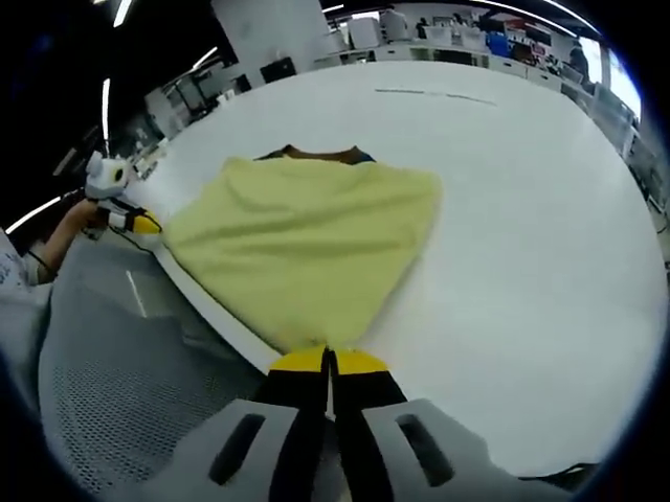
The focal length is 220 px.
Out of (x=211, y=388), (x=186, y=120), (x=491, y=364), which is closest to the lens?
(x=491, y=364)

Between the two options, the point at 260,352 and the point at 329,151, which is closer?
the point at 260,352

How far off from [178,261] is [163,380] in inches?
6.14

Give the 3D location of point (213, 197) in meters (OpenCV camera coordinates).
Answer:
(-0.184, -0.086, 0.305)

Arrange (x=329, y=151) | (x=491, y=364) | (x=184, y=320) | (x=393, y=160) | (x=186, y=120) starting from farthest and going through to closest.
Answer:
(x=186, y=120)
(x=329, y=151)
(x=393, y=160)
(x=184, y=320)
(x=491, y=364)

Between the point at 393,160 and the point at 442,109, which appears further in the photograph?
the point at 442,109

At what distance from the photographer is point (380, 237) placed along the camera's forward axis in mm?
171

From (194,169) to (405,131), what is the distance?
49.9cm

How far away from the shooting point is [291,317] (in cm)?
15.1

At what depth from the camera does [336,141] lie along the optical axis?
309mm

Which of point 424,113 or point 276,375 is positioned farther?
point 424,113

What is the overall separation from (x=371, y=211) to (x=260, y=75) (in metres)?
3.446

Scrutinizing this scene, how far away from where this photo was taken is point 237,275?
0.194 m

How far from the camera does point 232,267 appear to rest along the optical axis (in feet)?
0.659

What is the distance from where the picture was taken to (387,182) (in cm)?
20.5

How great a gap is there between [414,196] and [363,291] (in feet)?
0.334

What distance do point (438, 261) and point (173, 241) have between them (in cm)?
32.3

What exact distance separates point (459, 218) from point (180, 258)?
0.316 meters

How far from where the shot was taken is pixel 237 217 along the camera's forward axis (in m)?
0.240

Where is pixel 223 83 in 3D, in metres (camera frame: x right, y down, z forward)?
(-2.677, -4.229, 3.837)

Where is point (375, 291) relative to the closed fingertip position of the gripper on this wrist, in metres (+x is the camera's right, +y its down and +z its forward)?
(0.019, -0.029, 0.021)

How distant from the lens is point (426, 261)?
0.523 feet

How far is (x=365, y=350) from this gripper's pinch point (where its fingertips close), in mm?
17

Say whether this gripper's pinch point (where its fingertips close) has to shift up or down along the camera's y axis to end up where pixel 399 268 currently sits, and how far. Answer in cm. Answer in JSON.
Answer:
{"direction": "up", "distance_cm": 4.4}

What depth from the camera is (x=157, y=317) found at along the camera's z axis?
21.9 cm

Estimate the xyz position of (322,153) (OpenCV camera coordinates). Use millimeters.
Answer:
(-11, -137, 285)

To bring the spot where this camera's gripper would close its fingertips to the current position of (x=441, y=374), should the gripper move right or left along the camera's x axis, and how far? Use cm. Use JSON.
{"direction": "right", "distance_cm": 5.8}
